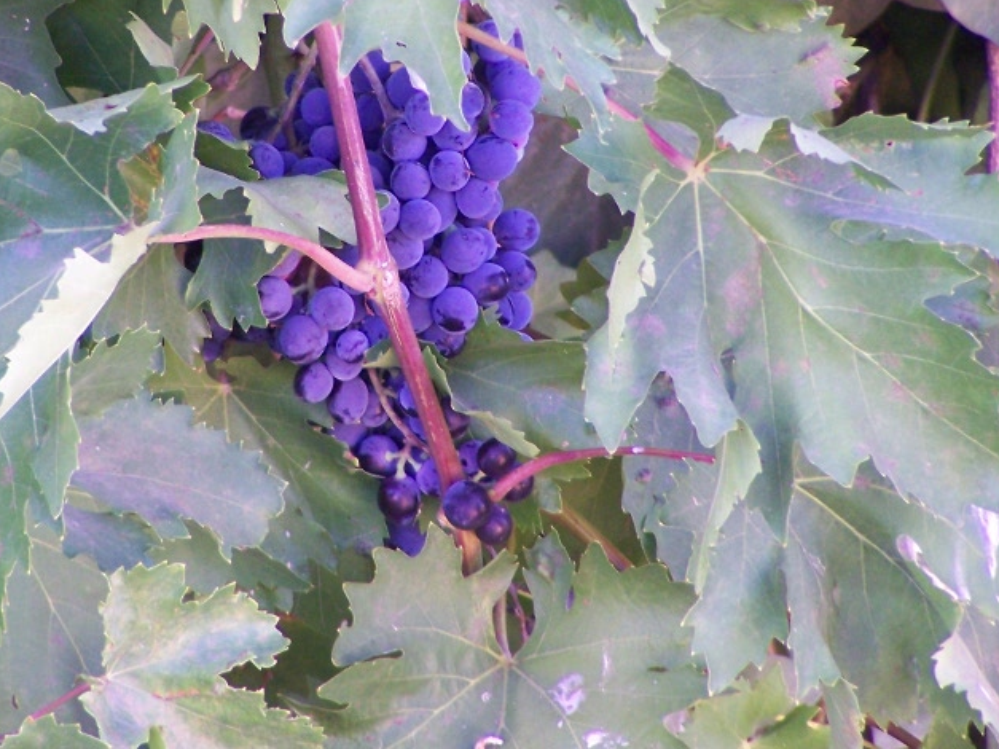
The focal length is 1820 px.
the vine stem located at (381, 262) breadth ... 1 cm
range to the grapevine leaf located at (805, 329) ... 62 cm
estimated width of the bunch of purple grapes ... 9 cm
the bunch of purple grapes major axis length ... 18 cm
